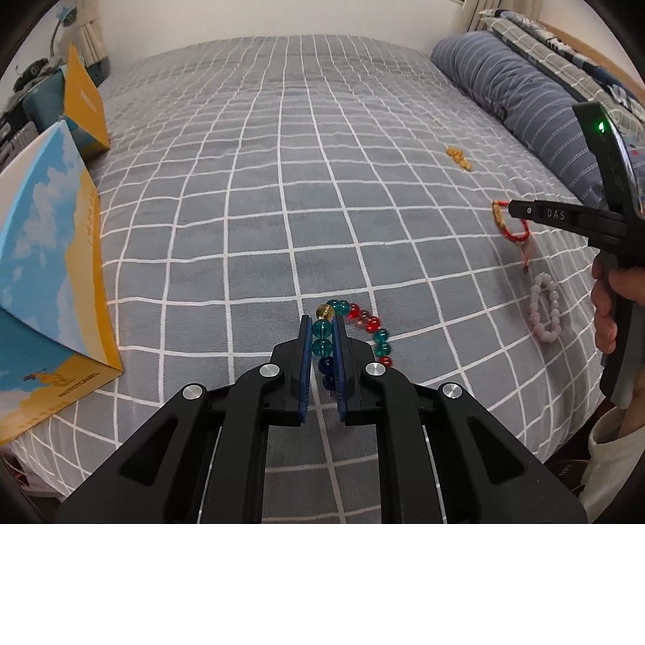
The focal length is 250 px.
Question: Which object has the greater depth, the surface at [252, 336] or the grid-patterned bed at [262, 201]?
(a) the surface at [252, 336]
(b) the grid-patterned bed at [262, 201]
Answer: (b)

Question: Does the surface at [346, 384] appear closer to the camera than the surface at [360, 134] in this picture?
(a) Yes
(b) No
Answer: (a)

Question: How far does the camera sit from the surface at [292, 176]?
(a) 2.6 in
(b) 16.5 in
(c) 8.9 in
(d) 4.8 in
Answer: (c)

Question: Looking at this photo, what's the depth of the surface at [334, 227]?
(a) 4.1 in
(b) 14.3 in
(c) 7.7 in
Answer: (c)

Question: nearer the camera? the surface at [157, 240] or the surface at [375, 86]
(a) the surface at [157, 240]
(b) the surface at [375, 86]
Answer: (a)

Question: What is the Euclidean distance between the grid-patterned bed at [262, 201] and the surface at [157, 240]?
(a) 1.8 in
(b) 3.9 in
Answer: (b)

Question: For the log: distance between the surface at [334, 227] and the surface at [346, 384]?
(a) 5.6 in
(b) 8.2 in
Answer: (a)

